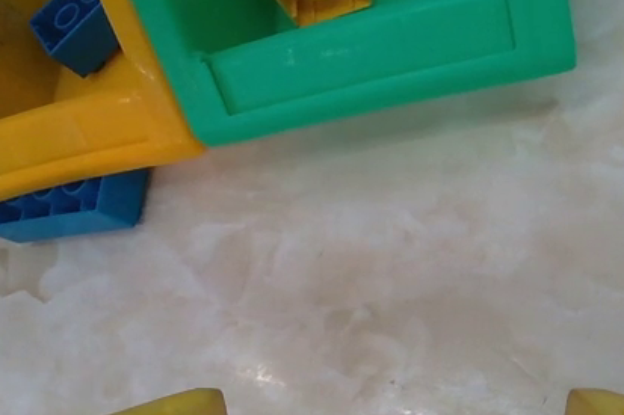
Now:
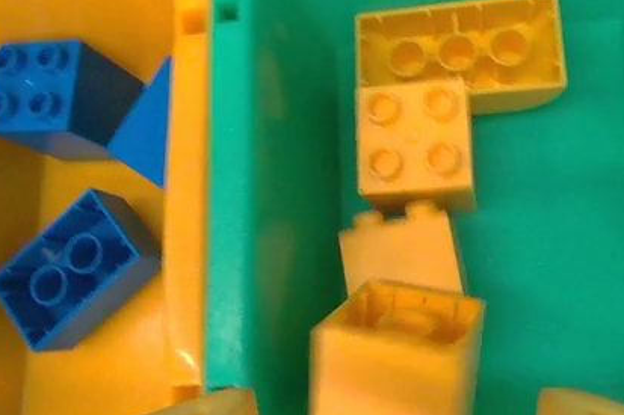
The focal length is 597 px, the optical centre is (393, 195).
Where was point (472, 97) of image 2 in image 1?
out of view
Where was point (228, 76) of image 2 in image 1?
out of view
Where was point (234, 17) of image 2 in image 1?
out of view
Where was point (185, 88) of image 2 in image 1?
out of view
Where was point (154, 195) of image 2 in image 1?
out of view
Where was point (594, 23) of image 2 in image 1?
out of view
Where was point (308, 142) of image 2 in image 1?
out of view
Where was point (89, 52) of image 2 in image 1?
out of view
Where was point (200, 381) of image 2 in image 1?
out of view
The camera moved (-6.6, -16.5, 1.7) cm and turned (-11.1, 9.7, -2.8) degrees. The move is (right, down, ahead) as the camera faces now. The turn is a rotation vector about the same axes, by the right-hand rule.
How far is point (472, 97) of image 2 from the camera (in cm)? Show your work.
Match in image 1: out of view, so can't triangulate
Depth: about 18.3 cm
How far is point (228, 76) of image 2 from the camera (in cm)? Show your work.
Match in image 1: out of view, so can't triangulate
Depth: about 13.8 cm
